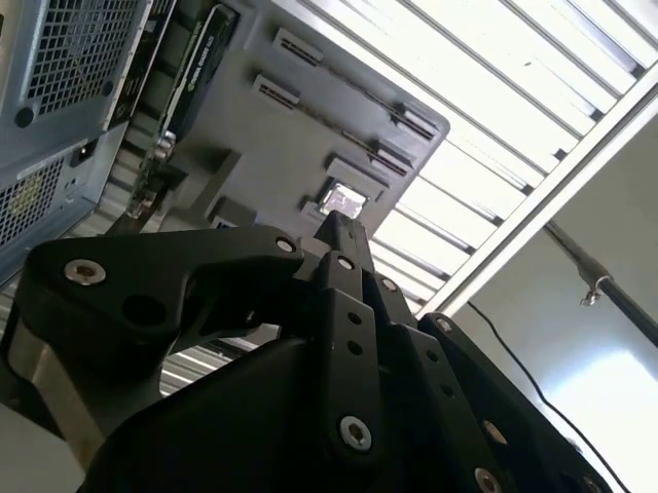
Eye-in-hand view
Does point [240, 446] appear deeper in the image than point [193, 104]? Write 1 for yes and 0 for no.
0
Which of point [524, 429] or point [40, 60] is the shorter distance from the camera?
Point [524, 429].
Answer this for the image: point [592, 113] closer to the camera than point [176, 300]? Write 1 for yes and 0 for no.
0
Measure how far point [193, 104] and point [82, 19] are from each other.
About 0.085 m.
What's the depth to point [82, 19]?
About 0.197 m.
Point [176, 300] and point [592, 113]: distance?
About 0.386 m.
